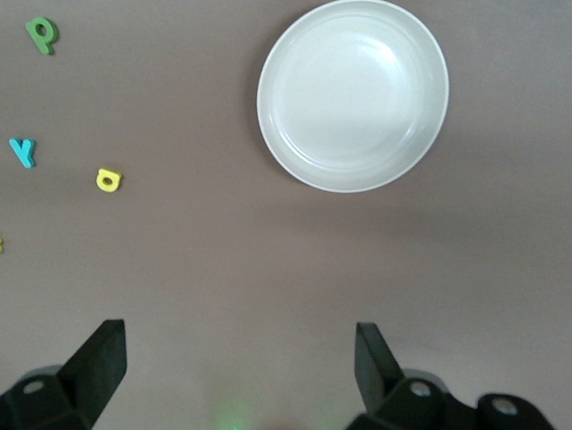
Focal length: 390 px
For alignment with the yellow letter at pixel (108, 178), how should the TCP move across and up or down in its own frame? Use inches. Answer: 6.9 inches left / 1.4 inches up
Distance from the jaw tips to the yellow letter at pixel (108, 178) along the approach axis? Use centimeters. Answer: About 30.0 centimeters
